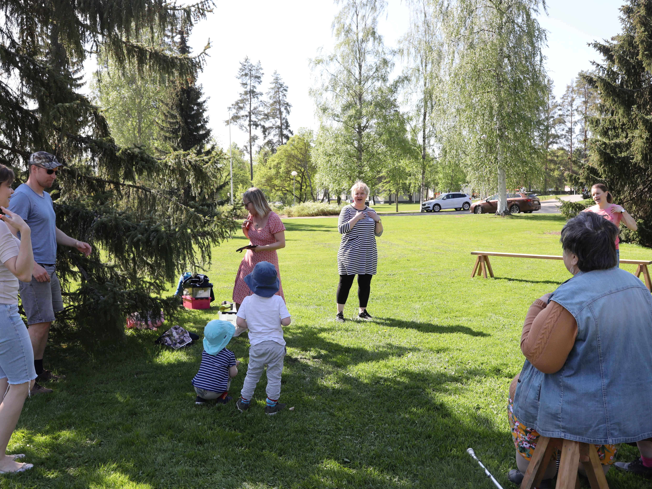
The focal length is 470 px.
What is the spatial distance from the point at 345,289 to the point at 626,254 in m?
10.5

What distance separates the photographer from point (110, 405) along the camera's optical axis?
4.24 meters

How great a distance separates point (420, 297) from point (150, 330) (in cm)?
475

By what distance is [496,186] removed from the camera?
87.5ft

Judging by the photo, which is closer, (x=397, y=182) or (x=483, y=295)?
(x=483, y=295)

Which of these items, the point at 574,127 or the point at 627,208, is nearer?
the point at 627,208

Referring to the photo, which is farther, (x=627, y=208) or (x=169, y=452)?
(x=627, y=208)

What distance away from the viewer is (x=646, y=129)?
14.2 m

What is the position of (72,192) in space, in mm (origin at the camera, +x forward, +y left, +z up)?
(6013, 3231, 664)

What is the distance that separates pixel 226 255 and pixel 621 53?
14280mm

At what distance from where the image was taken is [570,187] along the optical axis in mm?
17500

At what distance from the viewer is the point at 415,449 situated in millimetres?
3398

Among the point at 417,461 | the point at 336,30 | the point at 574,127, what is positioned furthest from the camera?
the point at 574,127

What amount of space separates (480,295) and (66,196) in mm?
6959

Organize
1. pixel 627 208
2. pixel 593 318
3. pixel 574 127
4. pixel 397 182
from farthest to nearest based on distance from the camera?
pixel 574 127 > pixel 397 182 > pixel 627 208 > pixel 593 318

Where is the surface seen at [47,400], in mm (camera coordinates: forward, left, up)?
(4326, 2569, -1440)

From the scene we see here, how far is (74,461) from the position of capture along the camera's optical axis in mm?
3292

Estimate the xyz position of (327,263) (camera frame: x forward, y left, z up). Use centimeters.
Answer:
(1329, -4, -56)

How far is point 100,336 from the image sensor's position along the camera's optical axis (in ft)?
18.5

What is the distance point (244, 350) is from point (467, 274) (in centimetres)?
706

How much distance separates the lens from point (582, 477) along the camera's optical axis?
2.93 m

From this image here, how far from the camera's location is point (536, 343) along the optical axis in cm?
230

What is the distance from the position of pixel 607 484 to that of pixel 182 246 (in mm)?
4411
